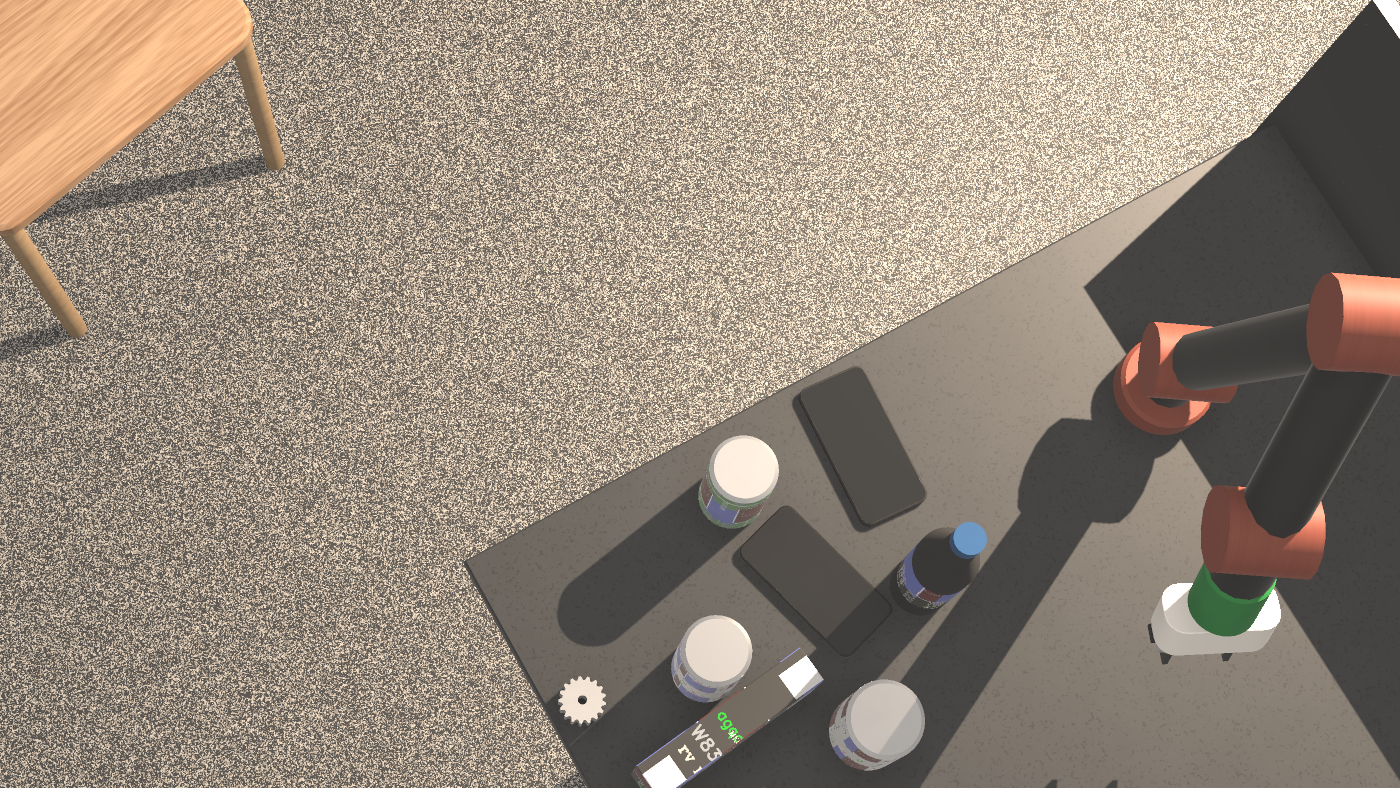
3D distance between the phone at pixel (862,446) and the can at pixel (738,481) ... 0.19m
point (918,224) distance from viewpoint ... 3.12m
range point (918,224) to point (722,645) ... 1.38m
